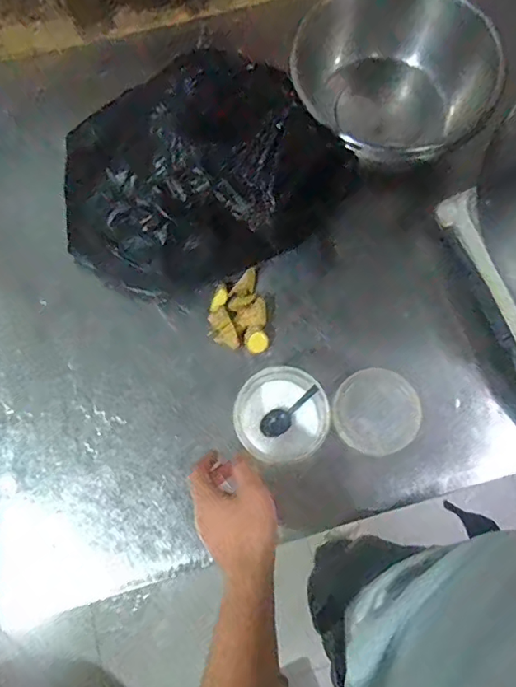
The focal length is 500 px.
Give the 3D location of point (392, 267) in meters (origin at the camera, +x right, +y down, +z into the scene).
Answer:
(0.185, -0.105, 0.689)

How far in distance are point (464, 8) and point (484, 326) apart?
417 mm

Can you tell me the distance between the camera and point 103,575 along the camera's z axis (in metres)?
0.605

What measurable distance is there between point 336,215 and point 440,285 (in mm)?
172

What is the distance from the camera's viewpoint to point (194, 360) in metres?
0.675

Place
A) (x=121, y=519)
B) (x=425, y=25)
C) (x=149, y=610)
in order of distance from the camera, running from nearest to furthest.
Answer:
(x=121, y=519) → (x=425, y=25) → (x=149, y=610)

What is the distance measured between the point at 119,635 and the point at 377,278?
121.0 centimetres

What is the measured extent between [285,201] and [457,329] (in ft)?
0.954

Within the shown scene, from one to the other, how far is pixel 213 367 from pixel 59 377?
0.204m

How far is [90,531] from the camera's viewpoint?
618 millimetres

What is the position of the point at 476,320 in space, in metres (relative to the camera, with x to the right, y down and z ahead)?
(0.297, -0.031, 0.682)

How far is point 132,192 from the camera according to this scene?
57.4cm

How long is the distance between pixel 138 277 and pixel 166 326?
7.5cm

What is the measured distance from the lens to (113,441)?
2.130 ft

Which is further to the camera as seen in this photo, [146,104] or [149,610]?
[149,610]

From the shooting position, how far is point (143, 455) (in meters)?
0.646

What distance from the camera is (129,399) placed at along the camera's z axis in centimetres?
66.3

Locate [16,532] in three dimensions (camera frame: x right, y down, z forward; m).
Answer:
(-0.299, 0.234, 0.620)

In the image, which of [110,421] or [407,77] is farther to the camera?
[407,77]

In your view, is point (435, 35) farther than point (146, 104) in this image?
Yes

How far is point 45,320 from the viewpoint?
68.7cm

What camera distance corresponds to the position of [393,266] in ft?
2.261

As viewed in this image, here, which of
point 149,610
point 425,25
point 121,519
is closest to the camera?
point 121,519
